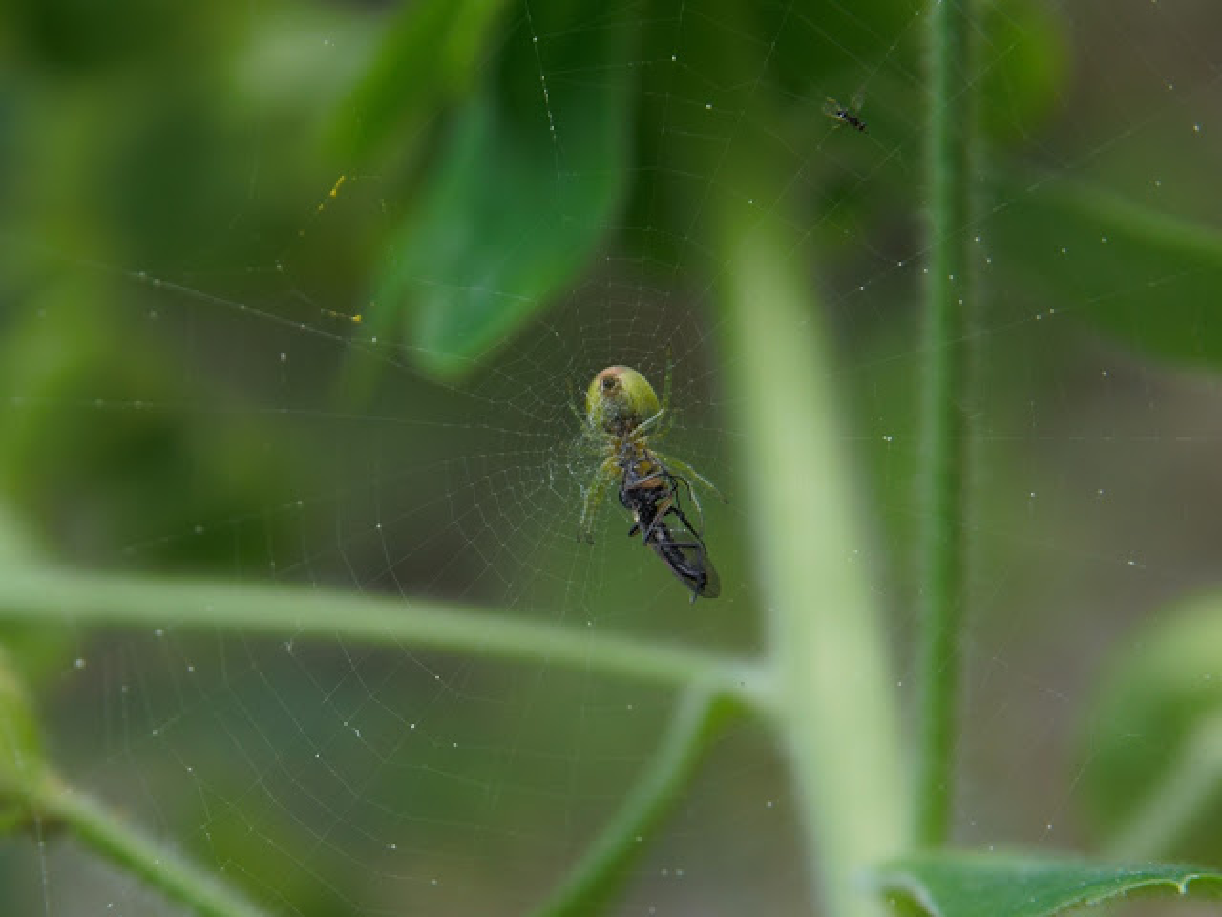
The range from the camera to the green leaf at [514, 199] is 0.14 m.
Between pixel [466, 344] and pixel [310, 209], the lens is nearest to pixel [466, 344].
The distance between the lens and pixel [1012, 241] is 0.15 m.
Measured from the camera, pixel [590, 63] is 0.14 m away.
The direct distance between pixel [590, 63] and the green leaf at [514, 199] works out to 0.01 m.
